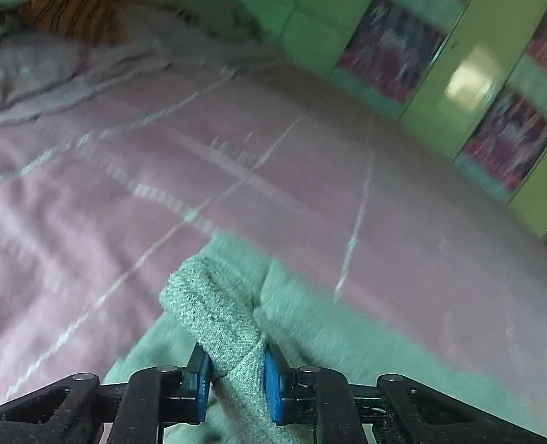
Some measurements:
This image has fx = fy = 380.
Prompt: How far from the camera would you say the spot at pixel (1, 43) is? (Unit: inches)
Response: about 14.5 inches

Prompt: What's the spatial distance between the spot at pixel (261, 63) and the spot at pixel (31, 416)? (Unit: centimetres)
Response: about 104.2 centimetres

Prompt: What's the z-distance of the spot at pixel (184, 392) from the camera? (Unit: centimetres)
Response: about 9.3 centimetres

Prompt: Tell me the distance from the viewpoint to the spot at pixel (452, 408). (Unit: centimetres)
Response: about 7.6 centimetres

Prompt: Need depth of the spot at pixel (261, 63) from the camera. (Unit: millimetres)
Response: about 989 millimetres

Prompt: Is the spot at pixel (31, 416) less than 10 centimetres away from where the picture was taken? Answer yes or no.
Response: yes

